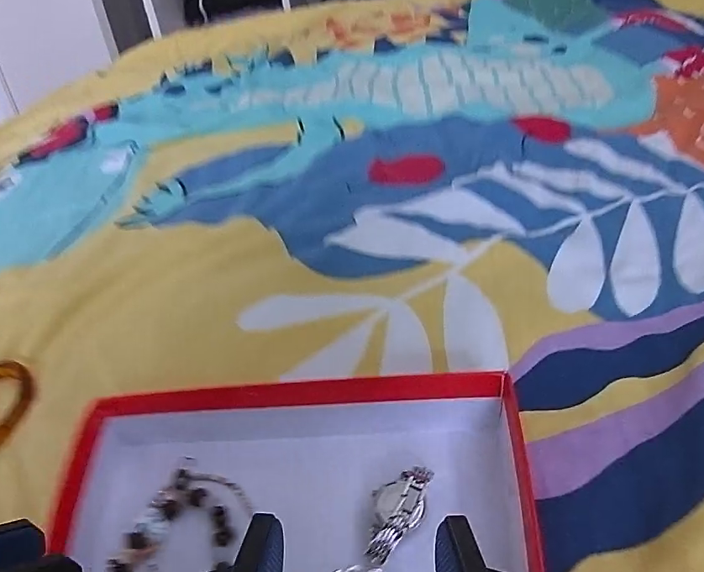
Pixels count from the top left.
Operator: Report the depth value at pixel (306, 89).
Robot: 60.7 cm
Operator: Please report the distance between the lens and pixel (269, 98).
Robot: 60.4 cm
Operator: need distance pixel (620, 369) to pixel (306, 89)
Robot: 50.2 cm
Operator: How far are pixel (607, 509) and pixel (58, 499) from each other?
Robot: 24.7 cm
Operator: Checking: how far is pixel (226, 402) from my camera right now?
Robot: 23.1 cm
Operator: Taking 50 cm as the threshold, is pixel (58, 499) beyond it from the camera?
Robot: No
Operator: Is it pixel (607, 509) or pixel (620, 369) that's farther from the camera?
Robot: Pixel (620, 369)
